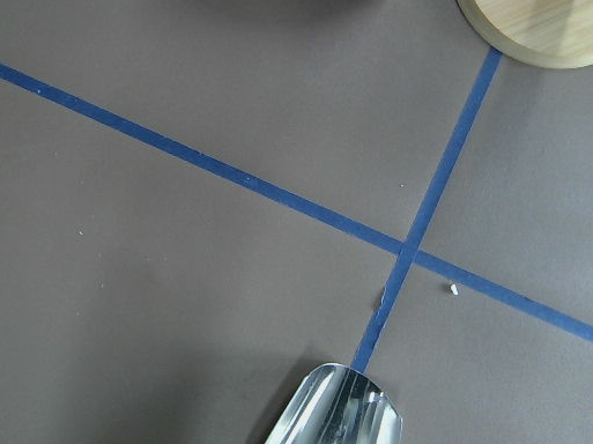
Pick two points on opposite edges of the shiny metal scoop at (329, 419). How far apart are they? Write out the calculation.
Actual size: about 8.2 cm
Edge pixels: (279, 419), (401, 419)
Apparent size = 401 - 279 = 122 px
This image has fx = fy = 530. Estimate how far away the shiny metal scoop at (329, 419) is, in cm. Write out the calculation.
Depth = focal length * actual size / apparent size = 530 * 8.2 / 122 = 35.6 cm
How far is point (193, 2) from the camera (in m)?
0.388
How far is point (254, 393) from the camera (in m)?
0.367
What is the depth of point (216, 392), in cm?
36.8
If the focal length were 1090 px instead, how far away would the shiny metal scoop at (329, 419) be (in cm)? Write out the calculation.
Depth = focal length * actual size / apparent size = 1090 * 8.2 / 122 = 73.3 cm
